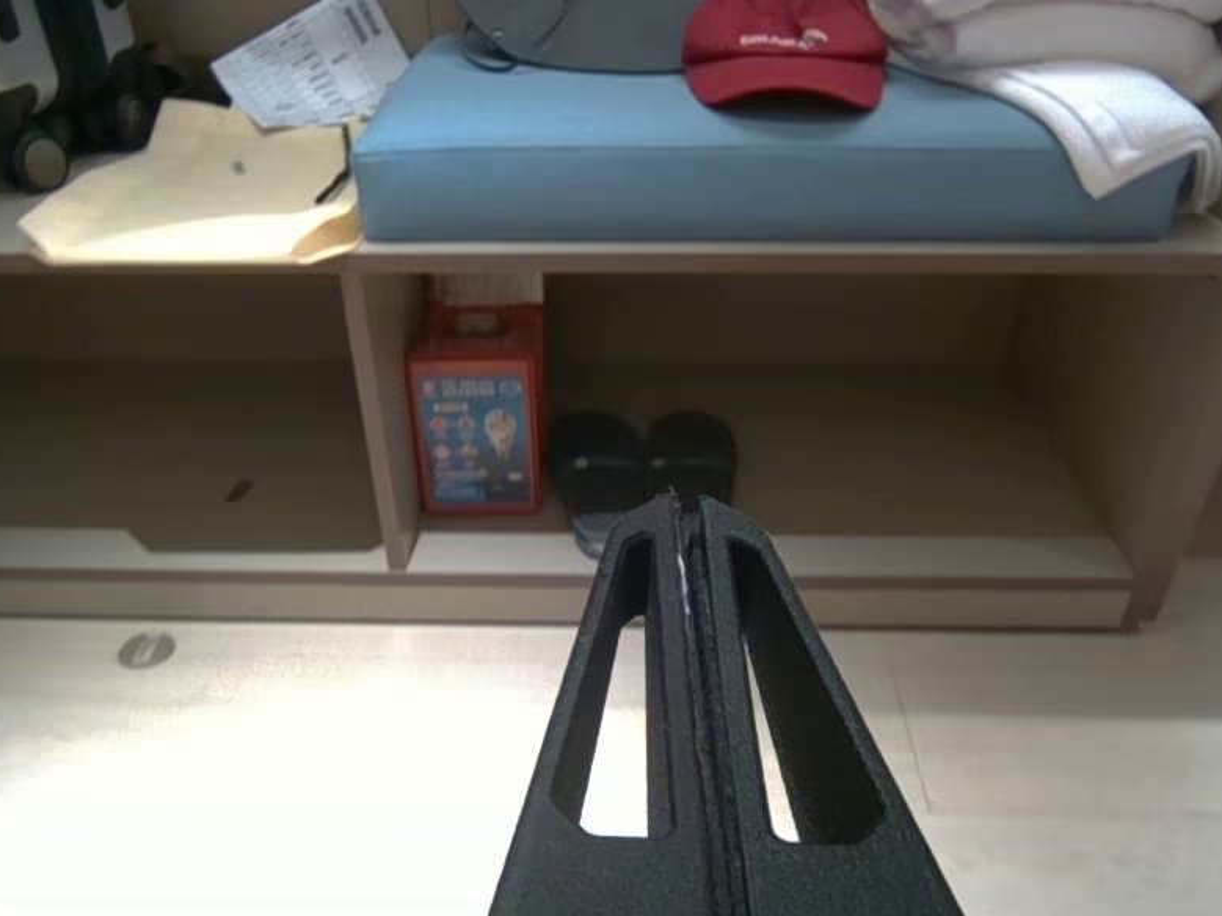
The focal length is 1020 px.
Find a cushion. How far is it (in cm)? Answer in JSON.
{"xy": [534, 154], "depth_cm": 86.2}
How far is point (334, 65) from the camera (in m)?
1.214
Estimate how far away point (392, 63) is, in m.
1.223
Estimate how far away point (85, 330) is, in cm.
147.4
